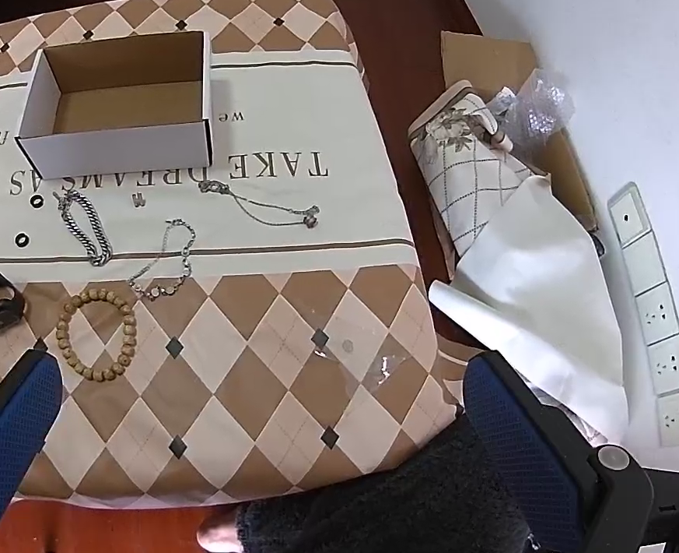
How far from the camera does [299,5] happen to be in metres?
0.544

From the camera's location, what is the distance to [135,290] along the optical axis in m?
0.383

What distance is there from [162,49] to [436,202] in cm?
55.4

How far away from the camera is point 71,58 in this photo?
0.398 m

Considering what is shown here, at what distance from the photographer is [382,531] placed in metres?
0.332

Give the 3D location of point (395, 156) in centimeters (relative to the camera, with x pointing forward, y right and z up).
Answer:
(103.3, 12.7, 25.9)

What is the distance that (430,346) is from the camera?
417mm

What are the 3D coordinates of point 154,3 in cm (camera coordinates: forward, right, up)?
(50.8, -22.9, 34.7)

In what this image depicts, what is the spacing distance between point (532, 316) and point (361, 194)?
1.367ft

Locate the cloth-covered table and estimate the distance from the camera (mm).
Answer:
(267, 373), 385 mm

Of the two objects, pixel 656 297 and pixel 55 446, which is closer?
pixel 55 446

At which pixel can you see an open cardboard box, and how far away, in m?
(124, 104), 0.447 m

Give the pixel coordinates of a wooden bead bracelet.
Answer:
(97, 334)

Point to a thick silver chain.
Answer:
(88, 225)

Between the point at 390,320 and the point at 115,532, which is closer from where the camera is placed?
the point at 390,320

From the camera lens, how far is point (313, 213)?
0.442 m

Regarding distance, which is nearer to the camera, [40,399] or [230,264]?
[40,399]

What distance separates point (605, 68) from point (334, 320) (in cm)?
71.8

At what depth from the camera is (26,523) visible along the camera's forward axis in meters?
0.628

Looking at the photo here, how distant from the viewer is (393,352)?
1.343ft

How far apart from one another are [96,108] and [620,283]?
86.7cm
